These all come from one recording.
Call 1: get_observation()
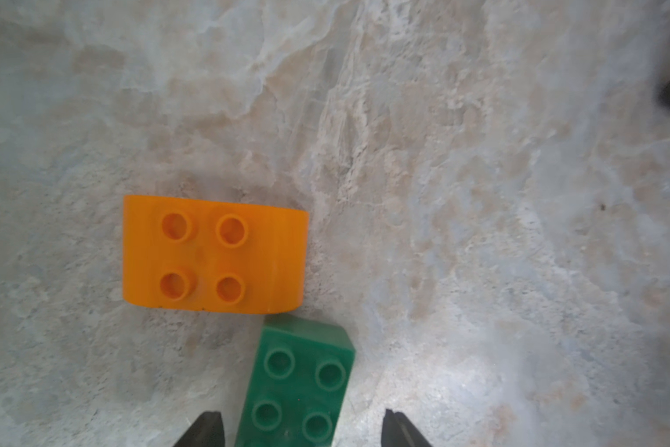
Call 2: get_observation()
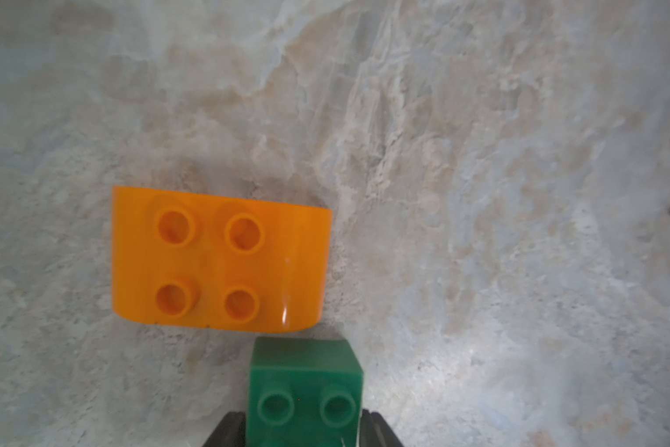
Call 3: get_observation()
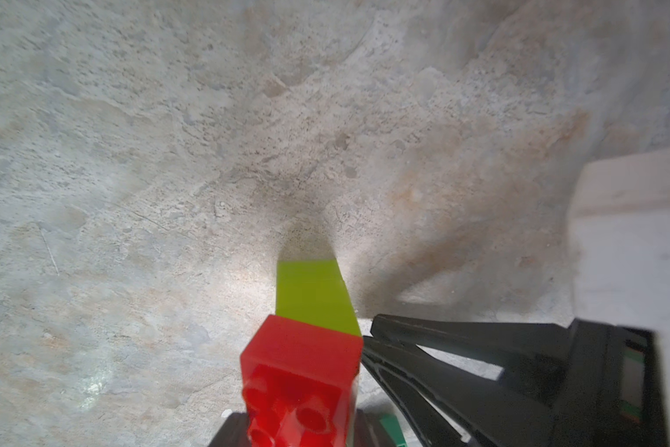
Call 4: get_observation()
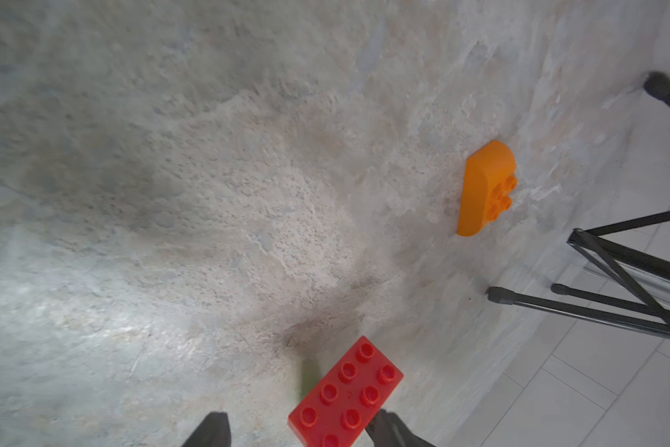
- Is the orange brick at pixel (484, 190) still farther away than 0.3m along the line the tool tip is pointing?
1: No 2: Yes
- 1
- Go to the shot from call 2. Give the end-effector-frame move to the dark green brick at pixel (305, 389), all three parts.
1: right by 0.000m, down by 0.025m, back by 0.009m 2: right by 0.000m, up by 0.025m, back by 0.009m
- 2
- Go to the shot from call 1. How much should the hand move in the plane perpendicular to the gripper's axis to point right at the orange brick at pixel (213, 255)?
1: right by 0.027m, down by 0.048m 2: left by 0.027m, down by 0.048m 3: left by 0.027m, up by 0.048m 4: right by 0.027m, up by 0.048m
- 3
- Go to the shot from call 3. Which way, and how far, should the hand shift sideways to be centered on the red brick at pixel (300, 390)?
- left by 0.001m
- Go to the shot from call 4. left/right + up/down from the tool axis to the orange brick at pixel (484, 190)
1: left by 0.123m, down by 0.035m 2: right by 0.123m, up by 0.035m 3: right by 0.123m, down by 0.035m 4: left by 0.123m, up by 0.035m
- 2
